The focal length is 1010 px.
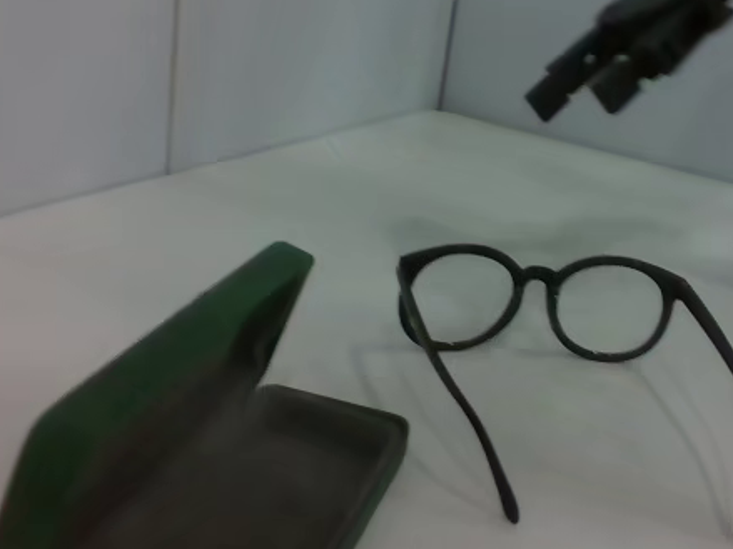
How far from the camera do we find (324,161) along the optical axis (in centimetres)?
78.1

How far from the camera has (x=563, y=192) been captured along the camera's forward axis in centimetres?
78.8

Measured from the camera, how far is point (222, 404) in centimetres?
37.0

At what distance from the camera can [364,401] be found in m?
0.443

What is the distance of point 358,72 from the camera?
867 mm

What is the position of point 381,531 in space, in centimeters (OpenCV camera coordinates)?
(0.5, 9.0, 35.8)

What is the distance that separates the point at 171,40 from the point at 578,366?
340mm

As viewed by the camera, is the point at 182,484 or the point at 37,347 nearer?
the point at 182,484

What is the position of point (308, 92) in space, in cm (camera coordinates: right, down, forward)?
(-4.6, -14.5, 80.9)

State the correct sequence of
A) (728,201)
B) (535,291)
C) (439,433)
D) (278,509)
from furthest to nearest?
(728,201) → (535,291) → (439,433) → (278,509)

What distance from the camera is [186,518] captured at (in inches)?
13.15

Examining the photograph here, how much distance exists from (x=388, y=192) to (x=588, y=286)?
185 millimetres

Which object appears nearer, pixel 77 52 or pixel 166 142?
pixel 77 52

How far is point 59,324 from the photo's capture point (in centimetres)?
47.7

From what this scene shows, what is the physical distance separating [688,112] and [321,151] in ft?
1.093

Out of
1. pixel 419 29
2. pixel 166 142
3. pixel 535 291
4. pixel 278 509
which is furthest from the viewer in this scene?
pixel 419 29

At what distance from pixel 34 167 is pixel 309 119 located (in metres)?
0.277

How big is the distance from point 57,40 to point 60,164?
0.239 ft

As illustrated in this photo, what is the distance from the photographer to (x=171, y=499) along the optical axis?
1.114ft

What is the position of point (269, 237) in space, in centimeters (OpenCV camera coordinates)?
(-5.8, -2.2, 61.3)

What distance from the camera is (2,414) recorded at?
403 millimetres

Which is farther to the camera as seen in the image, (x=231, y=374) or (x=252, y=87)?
(x=252, y=87)

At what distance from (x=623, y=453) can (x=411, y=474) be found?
0.316 ft
